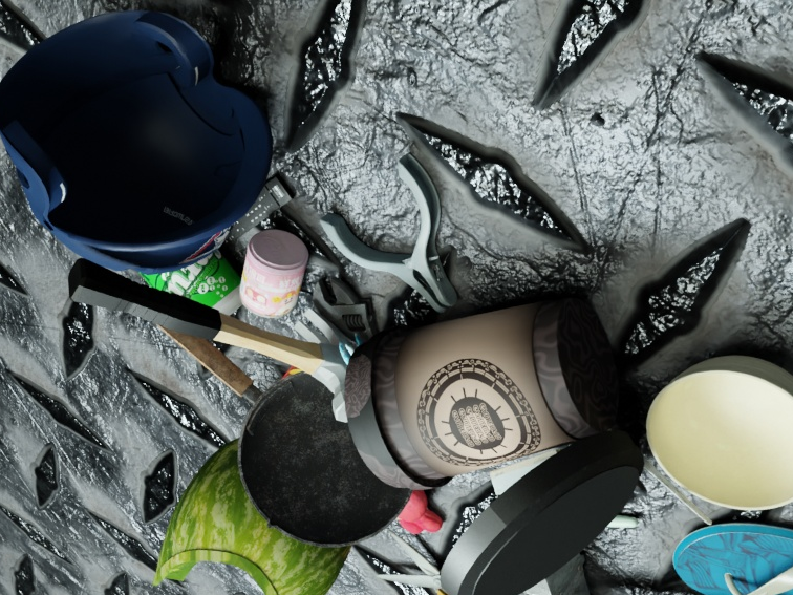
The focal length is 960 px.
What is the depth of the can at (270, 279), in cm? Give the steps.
Endpoints: (274, 229), (274, 317)
True size ≈ 9.8 cm
Size in the image = 317 − 229 = 88 px
Depth = focal length × true size / size in the image = 960 × 9.8 / 88 = 106.9 cm
